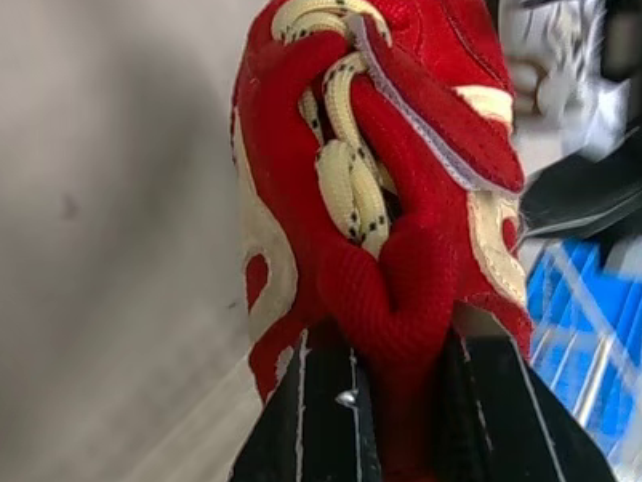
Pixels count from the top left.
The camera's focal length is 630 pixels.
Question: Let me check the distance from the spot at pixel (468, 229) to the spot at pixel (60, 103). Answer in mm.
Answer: Somewhere around 150 mm.

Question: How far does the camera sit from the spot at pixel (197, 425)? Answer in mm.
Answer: It's about 265 mm away.

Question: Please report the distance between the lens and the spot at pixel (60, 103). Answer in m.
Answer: Its depth is about 0.20 m.

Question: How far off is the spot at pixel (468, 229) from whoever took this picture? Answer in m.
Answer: Looks like 0.10 m.

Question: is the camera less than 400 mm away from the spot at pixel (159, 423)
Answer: Yes.

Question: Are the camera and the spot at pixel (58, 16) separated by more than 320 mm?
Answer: No.

